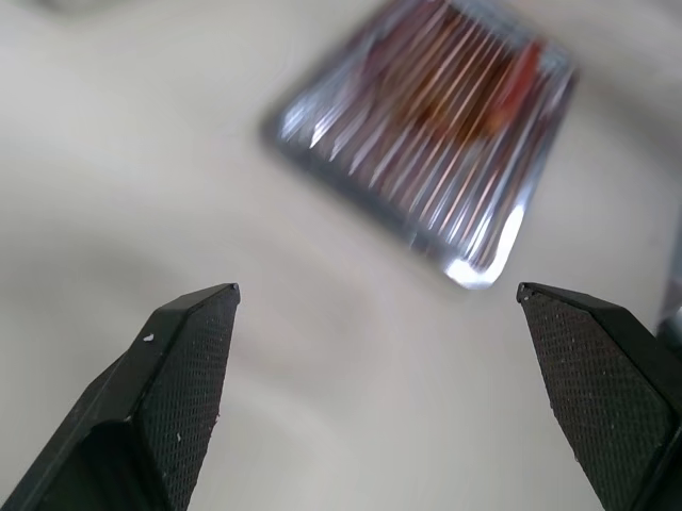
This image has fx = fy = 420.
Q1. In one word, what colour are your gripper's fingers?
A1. Black

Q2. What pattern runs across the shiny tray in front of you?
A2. Parallel ridges

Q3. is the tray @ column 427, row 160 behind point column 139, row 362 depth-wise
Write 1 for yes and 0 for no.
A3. 1

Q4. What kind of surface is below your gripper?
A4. A plain, pale surface

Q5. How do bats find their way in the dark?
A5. Many bats make high-pitched calls and listen for the echoes.

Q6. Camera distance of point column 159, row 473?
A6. 0.061 meters

